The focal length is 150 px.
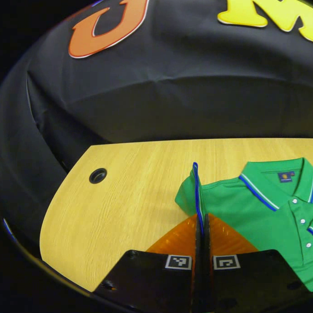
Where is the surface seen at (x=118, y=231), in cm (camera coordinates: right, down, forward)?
(-7.9, 14.3, 21.9)

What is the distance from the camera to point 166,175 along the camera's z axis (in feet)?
0.95

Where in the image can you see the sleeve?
(190,187)

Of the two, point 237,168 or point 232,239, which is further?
point 237,168

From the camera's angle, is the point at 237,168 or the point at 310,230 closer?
the point at 310,230

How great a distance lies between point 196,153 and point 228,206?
0.506 ft

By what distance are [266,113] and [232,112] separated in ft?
0.27

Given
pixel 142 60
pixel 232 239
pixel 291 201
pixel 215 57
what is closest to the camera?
pixel 232 239

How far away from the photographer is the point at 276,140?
267mm

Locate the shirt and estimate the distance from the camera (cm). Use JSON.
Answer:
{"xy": [279, 219], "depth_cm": 13.8}

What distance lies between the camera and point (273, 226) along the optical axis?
13.5 cm

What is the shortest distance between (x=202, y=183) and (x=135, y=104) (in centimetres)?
25.7

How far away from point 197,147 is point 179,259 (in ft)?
0.97

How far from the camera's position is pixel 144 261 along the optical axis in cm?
6.3

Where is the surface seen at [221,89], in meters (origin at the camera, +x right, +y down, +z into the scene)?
(0.123, -0.162, 0.252)

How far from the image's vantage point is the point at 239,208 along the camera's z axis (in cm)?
18.6

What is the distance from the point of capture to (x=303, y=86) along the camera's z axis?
0.526 ft

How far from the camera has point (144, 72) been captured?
0.28 metres

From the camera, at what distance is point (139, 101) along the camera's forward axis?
32.6 cm
